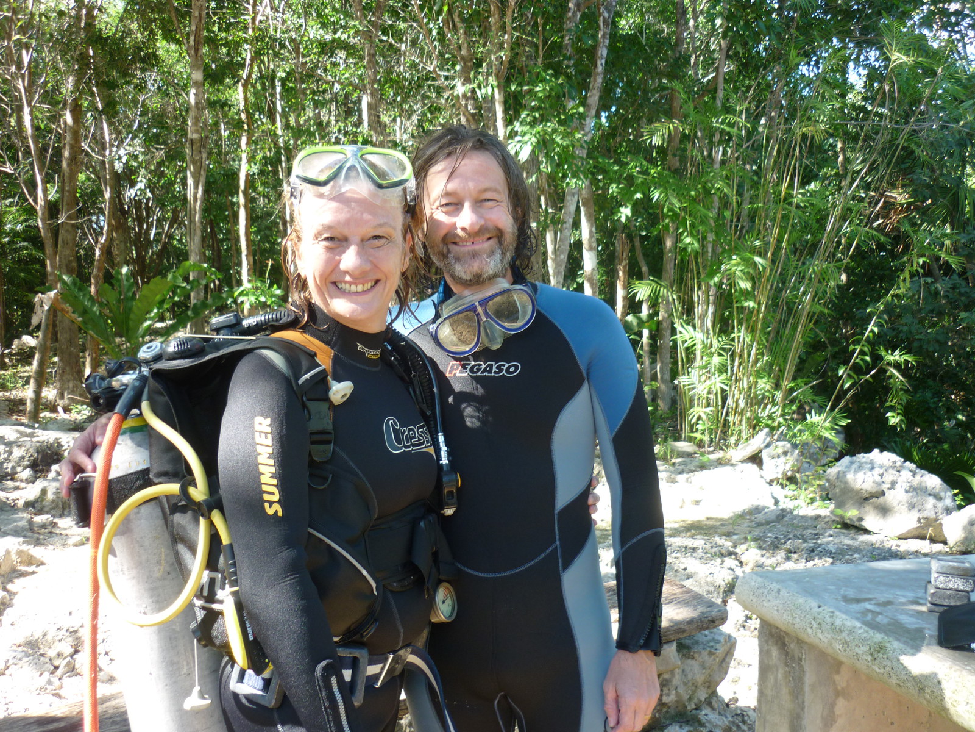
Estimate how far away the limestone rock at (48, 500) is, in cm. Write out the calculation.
Endpoints: (20, 501), (69, 501)
Real span ≈ 38.3 cm
Span in the image = 69 - 20 = 49 px
Focal length ≈ 730 px
Depth = focal length * real span / span in the image = 730 * 38.3 / 49 = 570.6 cm
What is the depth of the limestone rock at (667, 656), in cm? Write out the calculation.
Endpoints: (667, 642), (667, 672)
Real span ≈ 10.5 cm
Span in the image = 672 - 642 = 30 px
Depth = focal length * real span / span in the image = 730 * 10.5 / 30 = 255.5 cm
